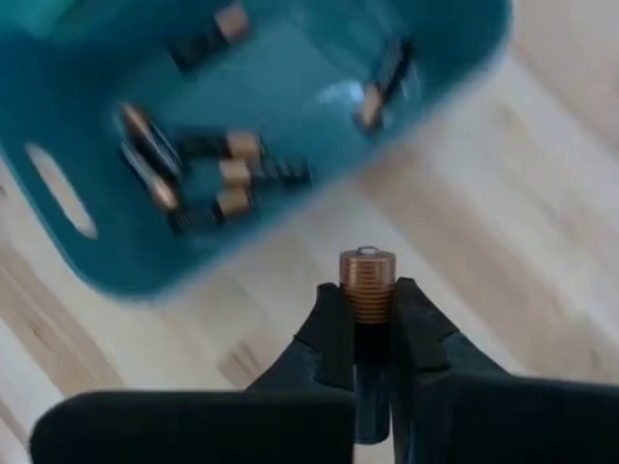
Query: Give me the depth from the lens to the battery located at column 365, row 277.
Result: 0.094 metres
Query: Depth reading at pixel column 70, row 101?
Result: 0.222 metres
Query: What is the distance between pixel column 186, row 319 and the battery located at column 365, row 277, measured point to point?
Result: 0.182 metres
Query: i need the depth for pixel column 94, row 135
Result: 0.236 metres
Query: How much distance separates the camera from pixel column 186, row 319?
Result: 0.248 metres
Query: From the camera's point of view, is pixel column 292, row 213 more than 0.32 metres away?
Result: No
